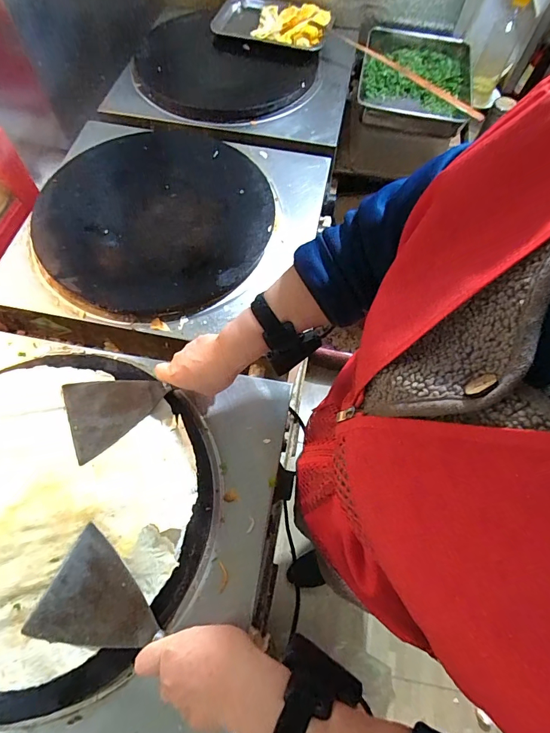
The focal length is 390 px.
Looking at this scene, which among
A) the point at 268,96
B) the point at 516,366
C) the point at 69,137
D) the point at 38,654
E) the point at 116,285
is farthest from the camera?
the point at 69,137

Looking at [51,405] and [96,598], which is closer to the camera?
[96,598]

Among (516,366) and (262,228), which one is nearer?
(516,366)

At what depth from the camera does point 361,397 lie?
27.6cm

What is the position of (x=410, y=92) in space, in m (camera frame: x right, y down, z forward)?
(0.304, -0.614, 0.885)

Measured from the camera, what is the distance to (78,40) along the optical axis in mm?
810

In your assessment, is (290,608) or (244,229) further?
(290,608)

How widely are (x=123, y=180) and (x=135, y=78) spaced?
1.048ft

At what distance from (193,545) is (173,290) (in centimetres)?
35.7

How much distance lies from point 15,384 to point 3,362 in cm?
9.2

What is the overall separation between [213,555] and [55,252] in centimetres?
50.3

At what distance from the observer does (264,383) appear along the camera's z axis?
0.57m

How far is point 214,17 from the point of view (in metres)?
0.86

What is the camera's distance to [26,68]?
0.77 meters

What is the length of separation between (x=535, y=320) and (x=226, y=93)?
0.82m

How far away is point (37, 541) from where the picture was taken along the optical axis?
0.42 meters

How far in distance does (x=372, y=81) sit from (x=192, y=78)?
0.40 m

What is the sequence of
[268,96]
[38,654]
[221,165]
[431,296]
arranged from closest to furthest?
[431,296]
[38,654]
[221,165]
[268,96]

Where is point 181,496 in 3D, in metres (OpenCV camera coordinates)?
(-0.109, 0.152, 0.461)

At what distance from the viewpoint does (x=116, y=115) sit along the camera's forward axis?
0.79m

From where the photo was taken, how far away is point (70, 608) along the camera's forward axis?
40.7cm

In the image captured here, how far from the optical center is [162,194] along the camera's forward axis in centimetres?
67.6

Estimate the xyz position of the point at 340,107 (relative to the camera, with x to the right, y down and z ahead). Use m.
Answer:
(0.135, -0.534, 0.815)
